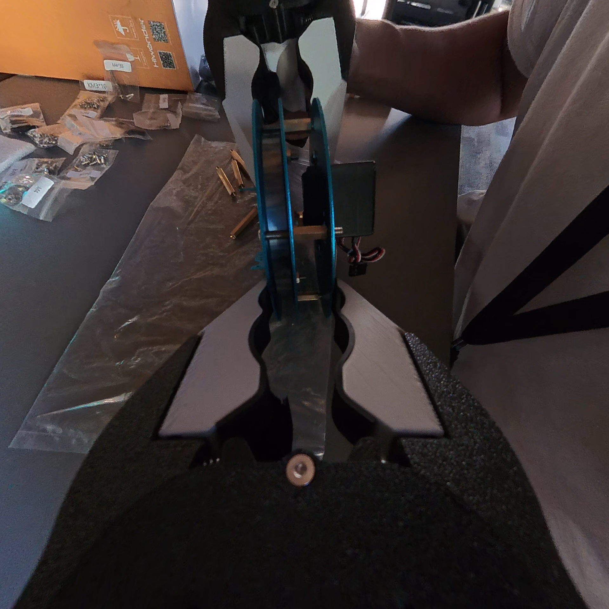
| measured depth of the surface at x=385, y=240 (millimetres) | 242 |
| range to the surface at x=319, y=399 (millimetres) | 167 |
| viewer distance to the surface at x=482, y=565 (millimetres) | 40 |
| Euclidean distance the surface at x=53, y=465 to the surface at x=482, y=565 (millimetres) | 198 |
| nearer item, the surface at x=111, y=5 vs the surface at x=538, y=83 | surface at x=538, y=83 |
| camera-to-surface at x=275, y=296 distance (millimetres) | 128 |
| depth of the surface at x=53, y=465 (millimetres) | 140 |
